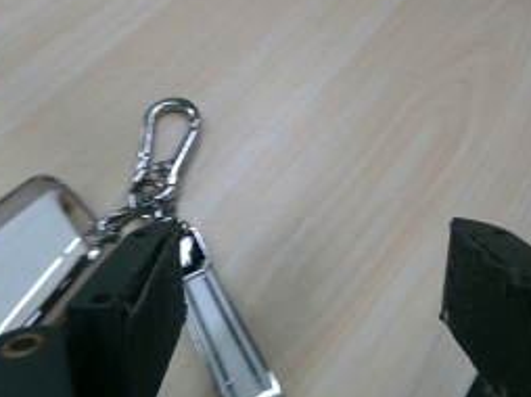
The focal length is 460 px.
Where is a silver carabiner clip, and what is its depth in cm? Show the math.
Pixel: (155, 178)
Endpoints: (142, 150), (185, 158)
Span in pixels = √((185 - 142)² + (158 - 150)²) = 44 px
Real span ≈ 1.7 cm
Depth = focal length × real span / span in pixels = 460 × 1.7 / 44 = 17.8 cm
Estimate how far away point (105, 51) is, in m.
0.19
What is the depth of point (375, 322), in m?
0.16
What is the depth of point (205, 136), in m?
0.18
